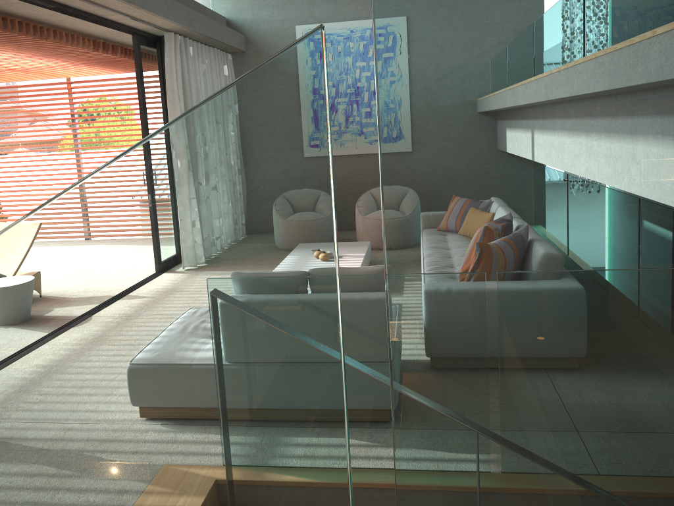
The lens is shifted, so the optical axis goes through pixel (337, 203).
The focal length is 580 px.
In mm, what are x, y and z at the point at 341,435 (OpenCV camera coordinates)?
(4, 228, 572)

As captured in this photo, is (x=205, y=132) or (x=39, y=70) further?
(x=39, y=70)

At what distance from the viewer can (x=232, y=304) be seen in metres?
0.57

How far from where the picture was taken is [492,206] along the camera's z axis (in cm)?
52

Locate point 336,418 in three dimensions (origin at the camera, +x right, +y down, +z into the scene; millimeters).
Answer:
(0, 210, 570)

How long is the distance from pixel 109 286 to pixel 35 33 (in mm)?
6438

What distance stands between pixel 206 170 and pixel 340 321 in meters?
0.19

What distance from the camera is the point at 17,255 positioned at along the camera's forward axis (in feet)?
1.95

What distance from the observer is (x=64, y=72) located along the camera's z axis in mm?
9016

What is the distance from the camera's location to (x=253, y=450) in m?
0.59

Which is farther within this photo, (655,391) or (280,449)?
(280,449)

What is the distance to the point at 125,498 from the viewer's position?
0.62m

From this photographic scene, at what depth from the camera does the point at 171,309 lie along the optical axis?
0.58 metres

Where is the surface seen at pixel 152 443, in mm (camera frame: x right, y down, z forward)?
(-191, 247, 602)

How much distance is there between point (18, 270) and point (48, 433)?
0.18 metres

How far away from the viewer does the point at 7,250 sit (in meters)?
0.59

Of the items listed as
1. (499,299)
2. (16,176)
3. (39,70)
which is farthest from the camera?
(16,176)

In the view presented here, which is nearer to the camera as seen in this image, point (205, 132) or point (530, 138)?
point (530, 138)

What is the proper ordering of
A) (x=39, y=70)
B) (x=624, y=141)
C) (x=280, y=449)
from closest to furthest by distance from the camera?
(x=624, y=141)
(x=280, y=449)
(x=39, y=70)

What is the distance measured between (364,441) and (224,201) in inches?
102

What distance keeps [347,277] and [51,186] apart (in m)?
16.9

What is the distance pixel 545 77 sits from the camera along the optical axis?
1.64 feet

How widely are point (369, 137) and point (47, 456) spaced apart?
342 inches
